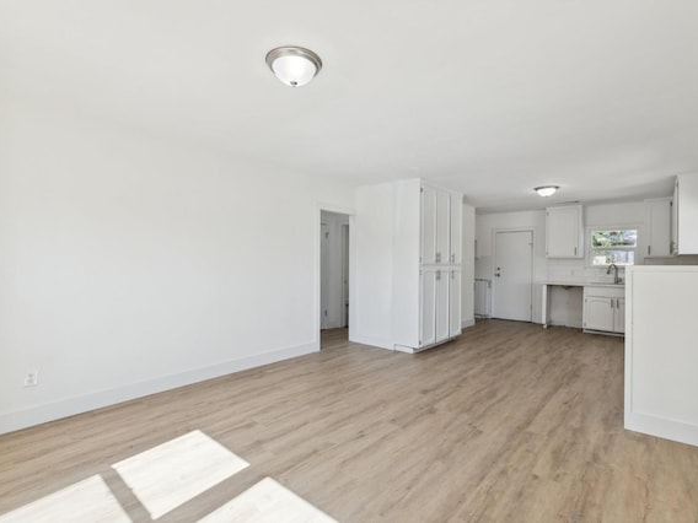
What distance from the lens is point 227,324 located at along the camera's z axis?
406cm

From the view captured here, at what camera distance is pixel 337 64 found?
2135mm

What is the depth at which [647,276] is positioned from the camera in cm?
287

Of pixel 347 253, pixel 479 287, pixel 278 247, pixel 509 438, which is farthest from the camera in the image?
pixel 479 287

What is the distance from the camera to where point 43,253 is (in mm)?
2817

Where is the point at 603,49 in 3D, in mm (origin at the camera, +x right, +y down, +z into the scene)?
(1415, -1176, 1955)

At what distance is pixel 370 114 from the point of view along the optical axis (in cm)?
287

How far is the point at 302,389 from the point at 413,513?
6.35 feet

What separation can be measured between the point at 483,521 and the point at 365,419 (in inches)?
50.3

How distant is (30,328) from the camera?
9.03ft

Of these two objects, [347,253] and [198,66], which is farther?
[347,253]

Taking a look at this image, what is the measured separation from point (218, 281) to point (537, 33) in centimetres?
356

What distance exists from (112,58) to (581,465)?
3.91 metres

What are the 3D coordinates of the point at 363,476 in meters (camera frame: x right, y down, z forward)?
(0.09, 1.32, 2.16)

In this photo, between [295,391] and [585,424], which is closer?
[585,424]

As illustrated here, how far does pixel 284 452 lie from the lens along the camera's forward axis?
7.97 feet

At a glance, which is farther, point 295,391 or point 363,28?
point 295,391

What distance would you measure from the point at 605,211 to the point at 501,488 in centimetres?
672

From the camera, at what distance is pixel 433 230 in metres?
5.38

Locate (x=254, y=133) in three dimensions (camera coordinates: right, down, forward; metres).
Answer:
(-0.89, -1.21, 3.33)

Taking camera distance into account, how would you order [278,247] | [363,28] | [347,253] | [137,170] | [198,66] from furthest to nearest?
[347,253], [278,247], [137,170], [198,66], [363,28]

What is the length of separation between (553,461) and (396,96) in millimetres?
2745

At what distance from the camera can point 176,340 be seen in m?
3.63
